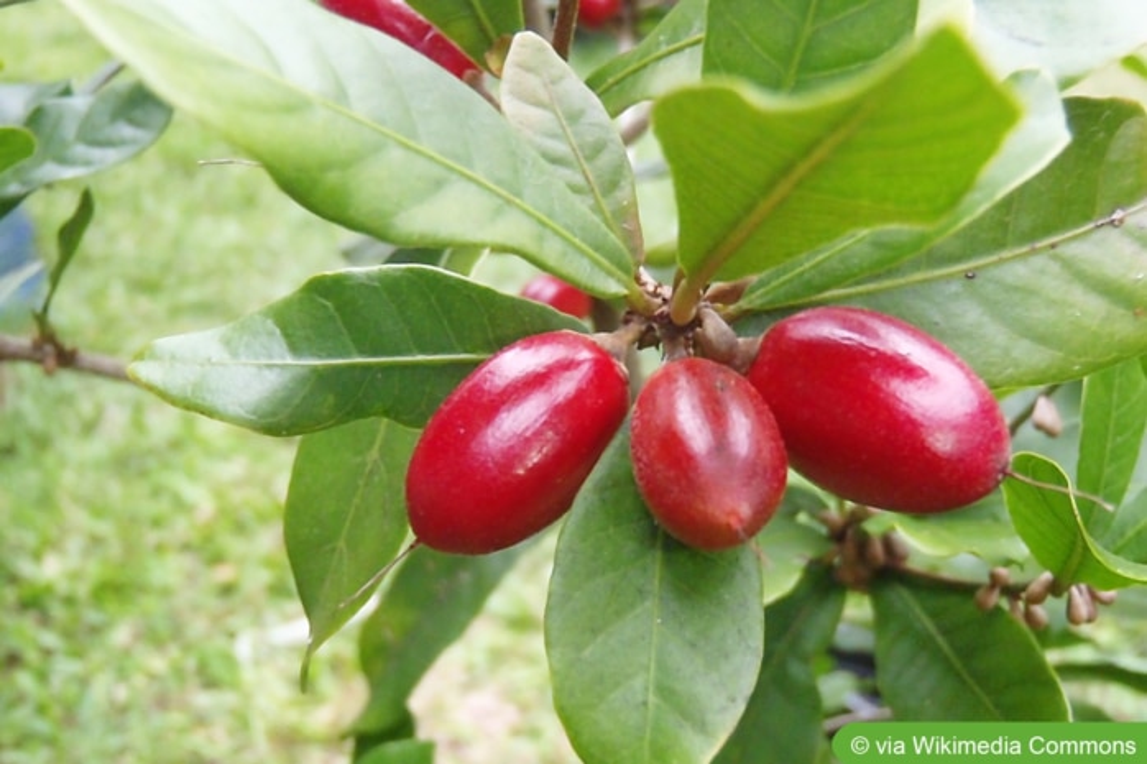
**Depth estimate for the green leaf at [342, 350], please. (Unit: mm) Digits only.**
162

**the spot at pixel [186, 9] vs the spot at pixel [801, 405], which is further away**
spot at pixel [801, 405]

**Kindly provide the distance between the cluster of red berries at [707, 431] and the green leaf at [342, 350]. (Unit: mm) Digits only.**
36

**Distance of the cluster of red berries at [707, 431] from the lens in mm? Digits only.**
148

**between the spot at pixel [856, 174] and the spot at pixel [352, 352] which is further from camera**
spot at pixel [352, 352]

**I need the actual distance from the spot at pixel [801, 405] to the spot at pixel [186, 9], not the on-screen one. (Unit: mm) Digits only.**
61

